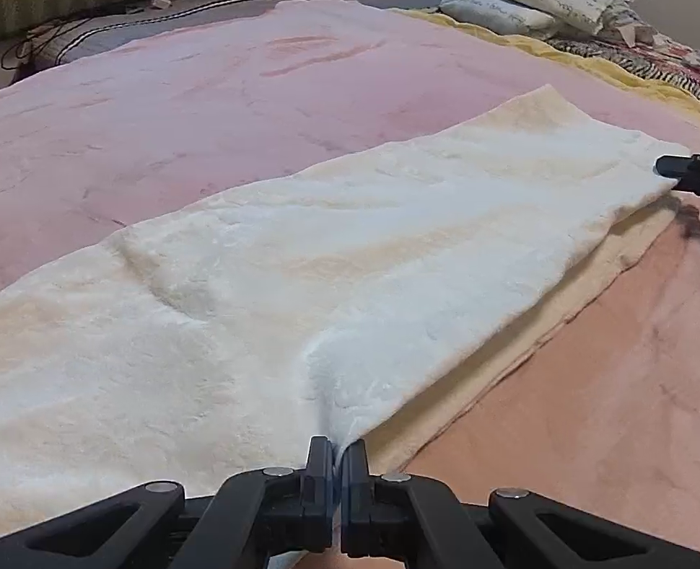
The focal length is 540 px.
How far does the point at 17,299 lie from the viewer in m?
0.229

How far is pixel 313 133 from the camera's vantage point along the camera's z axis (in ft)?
1.322

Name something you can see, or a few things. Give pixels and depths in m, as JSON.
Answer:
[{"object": "pants", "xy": [273, 273], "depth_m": 0.254}, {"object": "pink blanket", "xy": [93, 145], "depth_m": 0.400}]

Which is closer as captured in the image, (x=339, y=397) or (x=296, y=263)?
(x=339, y=397)

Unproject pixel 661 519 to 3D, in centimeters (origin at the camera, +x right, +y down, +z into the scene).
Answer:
(11.8, 8.6, 16.4)

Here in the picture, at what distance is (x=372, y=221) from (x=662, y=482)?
197mm

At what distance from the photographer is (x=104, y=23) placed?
1.037 metres

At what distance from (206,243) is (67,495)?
0.150 m

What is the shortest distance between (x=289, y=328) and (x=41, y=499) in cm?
12.2

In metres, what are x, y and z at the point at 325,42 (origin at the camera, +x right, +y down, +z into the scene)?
(-0.029, -0.304, 0.629)

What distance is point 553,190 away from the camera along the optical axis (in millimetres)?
333

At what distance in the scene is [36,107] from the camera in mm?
487

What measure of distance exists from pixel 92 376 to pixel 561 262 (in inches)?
8.83

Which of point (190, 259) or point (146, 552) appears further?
point (190, 259)

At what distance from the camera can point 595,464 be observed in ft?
0.600

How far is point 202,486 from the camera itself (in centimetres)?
15.5

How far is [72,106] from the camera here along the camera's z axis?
48.0 centimetres

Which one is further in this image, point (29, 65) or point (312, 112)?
point (29, 65)
